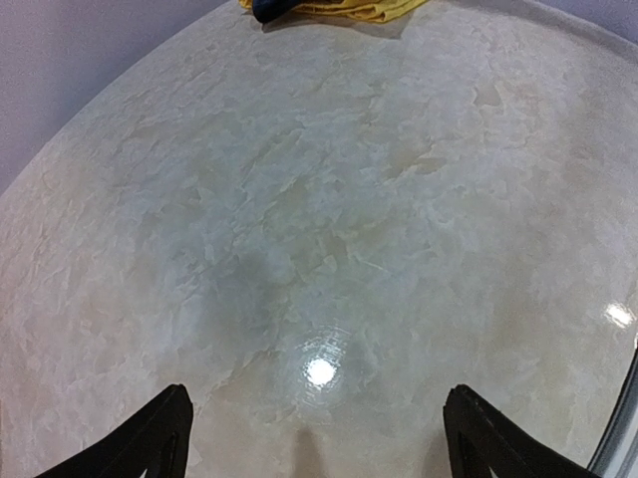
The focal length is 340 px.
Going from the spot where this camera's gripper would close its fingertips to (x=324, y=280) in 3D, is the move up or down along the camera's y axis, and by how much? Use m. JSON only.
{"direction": "up", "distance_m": 0.023}

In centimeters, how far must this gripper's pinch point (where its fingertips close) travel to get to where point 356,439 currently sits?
9.5

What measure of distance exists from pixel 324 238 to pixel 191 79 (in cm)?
30.0

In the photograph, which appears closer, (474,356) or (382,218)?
(474,356)

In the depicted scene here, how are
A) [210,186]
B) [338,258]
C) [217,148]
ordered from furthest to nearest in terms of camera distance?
[217,148], [210,186], [338,258]

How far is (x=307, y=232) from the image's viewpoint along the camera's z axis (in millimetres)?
235

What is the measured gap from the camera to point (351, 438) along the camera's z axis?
16.3cm

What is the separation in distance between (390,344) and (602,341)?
14.3cm

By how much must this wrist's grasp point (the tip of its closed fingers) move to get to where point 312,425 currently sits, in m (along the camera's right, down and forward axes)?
(-0.003, 0.056, 0.078)

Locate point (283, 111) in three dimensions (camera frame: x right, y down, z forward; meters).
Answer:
(-0.032, -0.117, 0.309)

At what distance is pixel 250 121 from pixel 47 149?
0.357 metres

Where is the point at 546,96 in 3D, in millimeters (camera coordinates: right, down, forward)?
(230, -138, 266)

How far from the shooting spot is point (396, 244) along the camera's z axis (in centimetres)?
21.9

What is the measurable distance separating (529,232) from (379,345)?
0.130m

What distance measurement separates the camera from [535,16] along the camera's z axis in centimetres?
35.3

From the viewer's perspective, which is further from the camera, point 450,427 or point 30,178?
point 30,178

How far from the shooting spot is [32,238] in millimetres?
299

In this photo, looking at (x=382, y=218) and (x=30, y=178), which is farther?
(x=30, y=178)

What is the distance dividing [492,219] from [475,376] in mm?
107

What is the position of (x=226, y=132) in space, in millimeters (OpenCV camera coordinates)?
(-86, -96, 308)

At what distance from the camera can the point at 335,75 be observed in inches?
12.81

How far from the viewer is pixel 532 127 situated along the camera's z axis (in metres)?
0.249

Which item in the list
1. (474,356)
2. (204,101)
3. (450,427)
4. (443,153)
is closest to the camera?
(450,427)

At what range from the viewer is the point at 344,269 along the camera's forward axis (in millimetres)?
217

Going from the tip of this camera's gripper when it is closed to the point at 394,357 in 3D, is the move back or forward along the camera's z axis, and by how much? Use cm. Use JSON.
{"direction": "forward", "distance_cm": 9.0}

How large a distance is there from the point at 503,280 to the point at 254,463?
0.188 meters

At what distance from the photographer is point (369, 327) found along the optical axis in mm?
195
